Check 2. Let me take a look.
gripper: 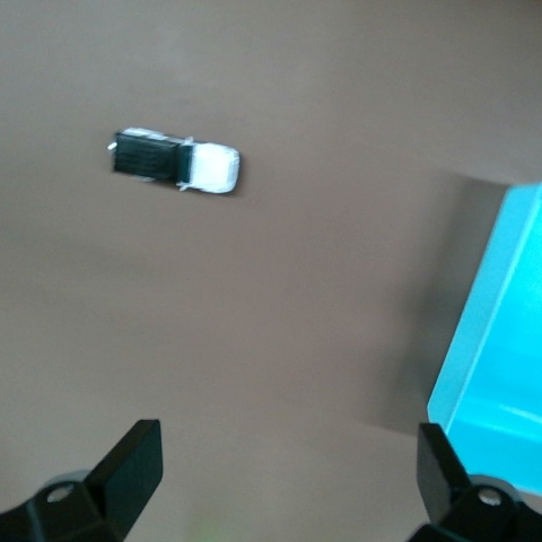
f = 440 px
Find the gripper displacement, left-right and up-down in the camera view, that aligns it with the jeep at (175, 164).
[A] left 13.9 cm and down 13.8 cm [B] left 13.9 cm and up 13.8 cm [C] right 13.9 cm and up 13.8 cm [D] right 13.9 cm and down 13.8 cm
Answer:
[B]
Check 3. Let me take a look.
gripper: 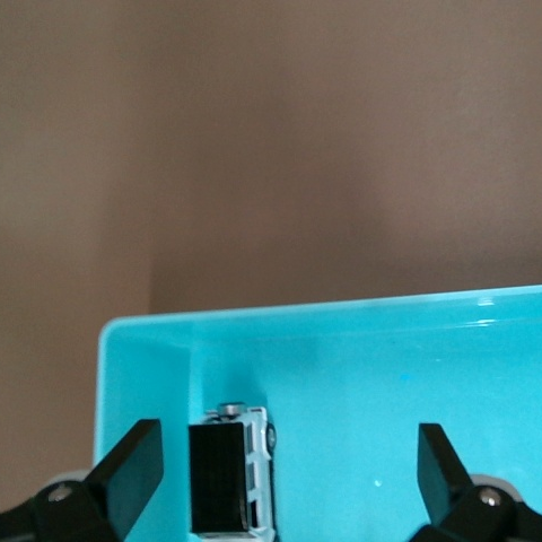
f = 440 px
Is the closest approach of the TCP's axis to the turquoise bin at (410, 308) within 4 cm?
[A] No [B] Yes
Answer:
[A]
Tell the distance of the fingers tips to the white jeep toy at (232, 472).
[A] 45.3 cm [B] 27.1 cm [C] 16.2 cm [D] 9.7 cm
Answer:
[C]
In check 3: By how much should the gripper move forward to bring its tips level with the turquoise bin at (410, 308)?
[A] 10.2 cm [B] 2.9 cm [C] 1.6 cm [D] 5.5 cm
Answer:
[A]
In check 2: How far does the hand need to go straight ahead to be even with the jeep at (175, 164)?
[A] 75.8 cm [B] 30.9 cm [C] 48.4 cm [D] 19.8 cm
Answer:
[B]
